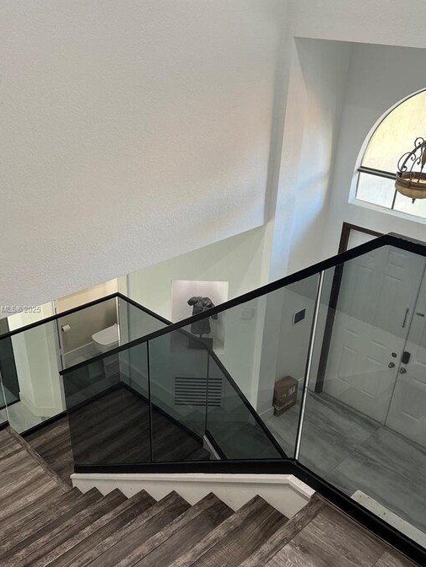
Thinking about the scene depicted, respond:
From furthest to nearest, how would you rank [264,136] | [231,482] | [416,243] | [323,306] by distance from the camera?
1. [264,136]
2. [231,482]
3. [323,306]
4. [416,243]

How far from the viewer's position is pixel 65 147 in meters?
3.09

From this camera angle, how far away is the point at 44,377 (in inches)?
221

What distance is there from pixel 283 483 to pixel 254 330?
0.90 metres

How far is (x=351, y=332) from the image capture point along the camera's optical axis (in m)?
2.52

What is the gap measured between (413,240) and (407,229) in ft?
10.9

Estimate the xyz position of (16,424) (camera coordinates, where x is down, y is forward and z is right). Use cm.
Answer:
(153, 546, -214)

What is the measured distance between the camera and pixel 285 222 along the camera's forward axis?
5.06 metres

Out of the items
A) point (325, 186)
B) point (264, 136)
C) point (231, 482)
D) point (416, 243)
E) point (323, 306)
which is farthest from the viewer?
point (325, 186)

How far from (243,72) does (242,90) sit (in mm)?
130

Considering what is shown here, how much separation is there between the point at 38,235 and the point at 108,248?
55cm

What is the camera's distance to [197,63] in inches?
142

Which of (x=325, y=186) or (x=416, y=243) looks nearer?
(x=416, y=243)

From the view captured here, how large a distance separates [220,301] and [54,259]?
10.7 feet

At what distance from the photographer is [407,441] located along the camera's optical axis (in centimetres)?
243

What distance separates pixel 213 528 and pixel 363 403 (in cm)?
125

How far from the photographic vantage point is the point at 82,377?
4801mm

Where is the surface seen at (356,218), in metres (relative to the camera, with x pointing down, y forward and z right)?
(-0.70, 5.63, 1.55)

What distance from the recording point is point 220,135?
401cm

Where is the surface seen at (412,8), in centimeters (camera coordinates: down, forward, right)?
(-179, 348, 130)

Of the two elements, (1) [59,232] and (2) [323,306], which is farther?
(1) [59,232]

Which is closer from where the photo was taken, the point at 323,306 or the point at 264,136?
the point at 323,306

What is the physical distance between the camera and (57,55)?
289cm
